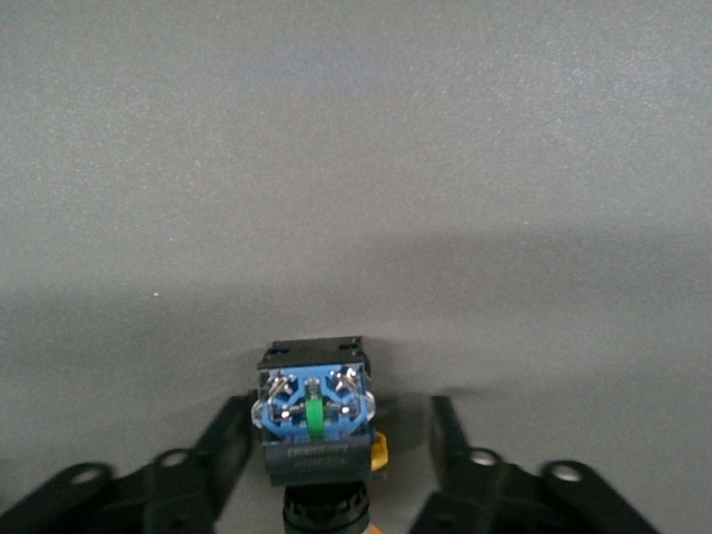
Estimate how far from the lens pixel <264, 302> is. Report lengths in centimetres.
Approximately 15.3 cm.
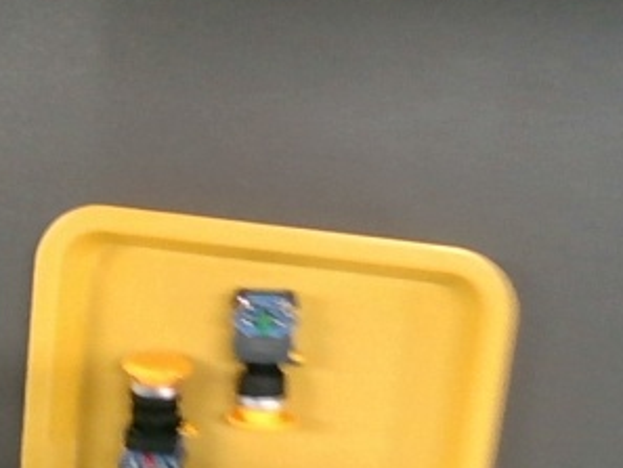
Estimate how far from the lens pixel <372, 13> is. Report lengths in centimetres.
Approximately 47.0 cm.
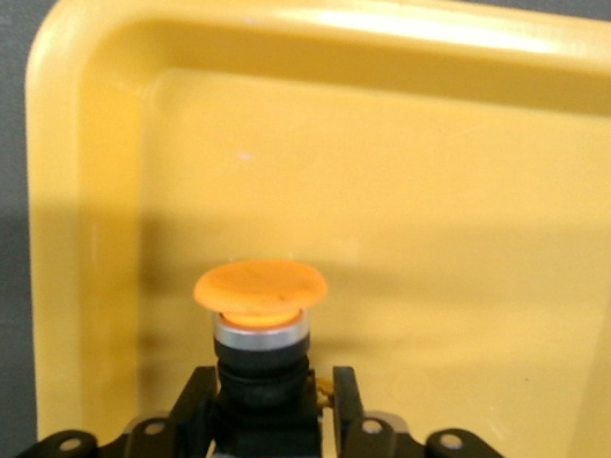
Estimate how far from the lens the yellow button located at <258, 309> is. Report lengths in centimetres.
Approximately 12.2 cm.
